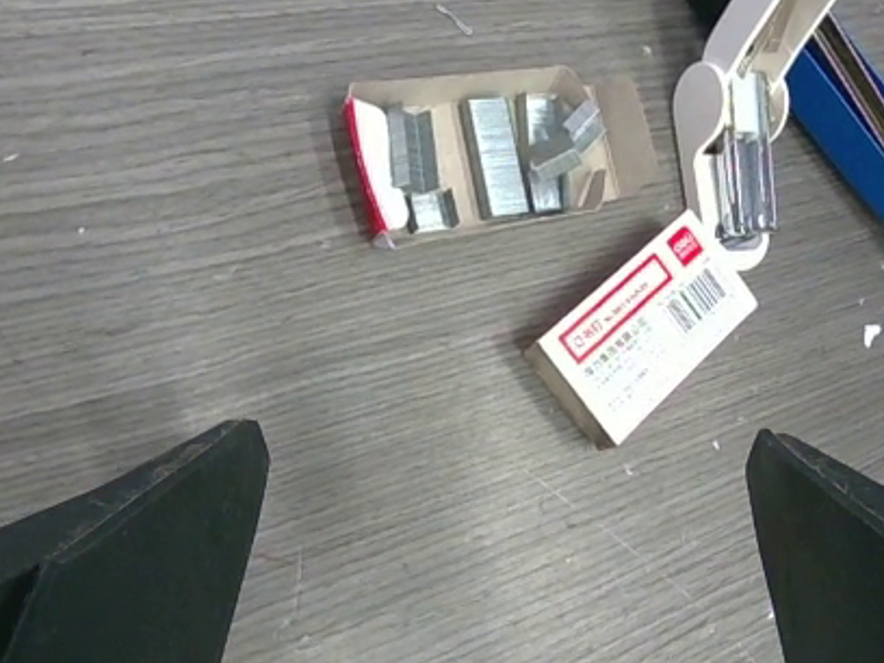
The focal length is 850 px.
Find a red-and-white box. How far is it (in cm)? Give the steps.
Pixel: (633, 341)
Endpoints: (605, 284), (686, 377)
Size in pixels = √((686 - 605)² + (377 - 284)²) = 123 px
Actual size ≈ 3.7 cm
Depth = focal length · actual size / size in pixels = 850 · 3.7 / 123 = 25.6 cm
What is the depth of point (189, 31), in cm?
21.6
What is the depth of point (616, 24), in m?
0.274
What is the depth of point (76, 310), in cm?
19.8
